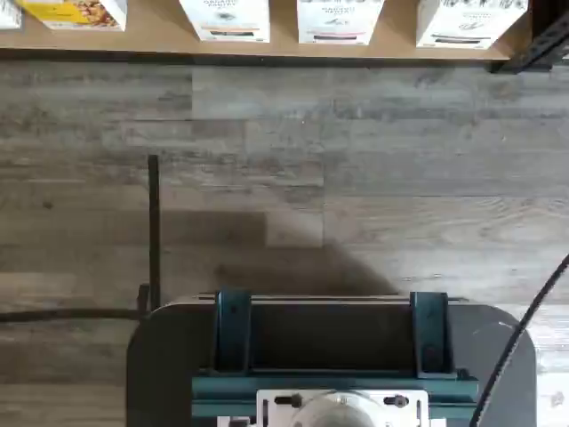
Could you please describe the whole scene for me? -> The photo looks down at a floor of greyish wood-look planks, with a row of mostly white packages on a tan shelf along the top edge. At the bottom is a dark rounded plate with teal brackets and a white slotted piece, which looks like part of the equipment holding the camera. Dark cables or rods reach in at the left and right, and a shadow falls across the floor.
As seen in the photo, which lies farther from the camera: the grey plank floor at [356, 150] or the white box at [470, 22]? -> the grey plank floor
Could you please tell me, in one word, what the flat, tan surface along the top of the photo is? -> Shelf
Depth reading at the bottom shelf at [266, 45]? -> ~92.7 cm
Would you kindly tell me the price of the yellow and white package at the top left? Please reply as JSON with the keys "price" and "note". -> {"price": null, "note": "The price can't be determined from this photo."}
